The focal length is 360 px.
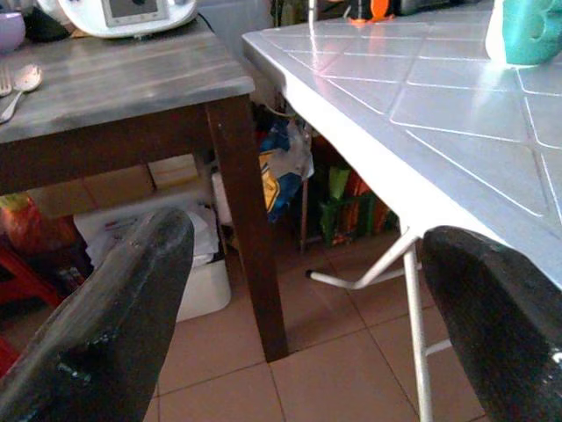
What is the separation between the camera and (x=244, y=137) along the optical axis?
1.629 ft

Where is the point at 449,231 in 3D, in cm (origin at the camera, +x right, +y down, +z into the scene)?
(4.3, 0.5, 9.3)

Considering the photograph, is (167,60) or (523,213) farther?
(167,60)

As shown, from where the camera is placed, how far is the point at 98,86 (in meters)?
0.480

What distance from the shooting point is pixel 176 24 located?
2.309 feet

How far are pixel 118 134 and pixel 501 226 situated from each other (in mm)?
423

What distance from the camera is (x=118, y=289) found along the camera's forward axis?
6.4 cm

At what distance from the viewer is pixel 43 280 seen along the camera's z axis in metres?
0.946

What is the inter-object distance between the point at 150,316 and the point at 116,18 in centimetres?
79.0

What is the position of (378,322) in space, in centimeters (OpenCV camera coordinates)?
(24.9, 29.7, 94.7)

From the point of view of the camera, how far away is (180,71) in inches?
19.47

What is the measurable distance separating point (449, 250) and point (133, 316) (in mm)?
73

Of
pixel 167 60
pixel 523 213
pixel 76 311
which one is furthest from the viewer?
pixel 167 60

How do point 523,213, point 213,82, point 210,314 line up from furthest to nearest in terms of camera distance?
point 210,314 > point 213,82 > point 523,213

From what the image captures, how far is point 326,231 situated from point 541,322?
102.4cm

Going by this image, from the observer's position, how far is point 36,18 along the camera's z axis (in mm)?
796

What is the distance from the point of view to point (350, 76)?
1.364ft

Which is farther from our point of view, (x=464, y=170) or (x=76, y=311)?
(x=464, y=170)

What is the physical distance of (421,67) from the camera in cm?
41.3

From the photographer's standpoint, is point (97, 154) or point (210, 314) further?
point (210, 314)

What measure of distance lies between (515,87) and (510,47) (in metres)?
0.071

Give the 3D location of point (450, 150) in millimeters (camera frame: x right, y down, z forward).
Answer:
(117, -43, 251)

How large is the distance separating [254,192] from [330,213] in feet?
1.641
